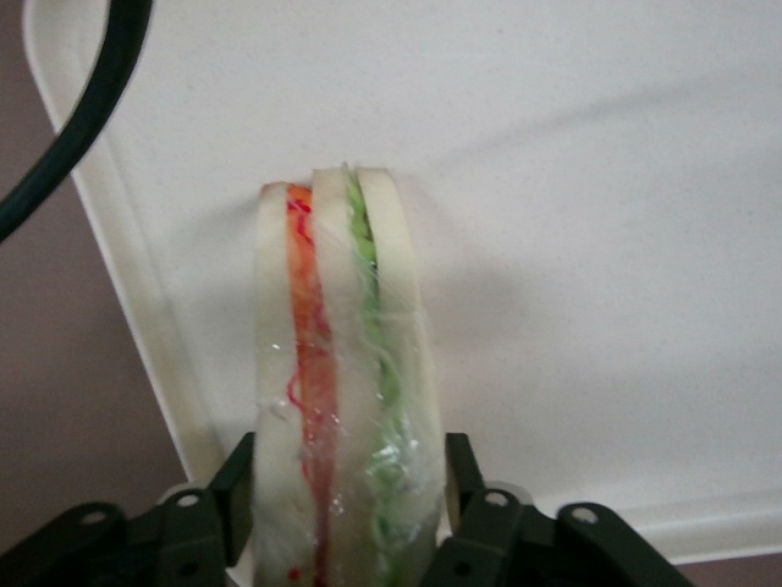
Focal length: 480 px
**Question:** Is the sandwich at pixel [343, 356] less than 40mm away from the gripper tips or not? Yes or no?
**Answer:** no

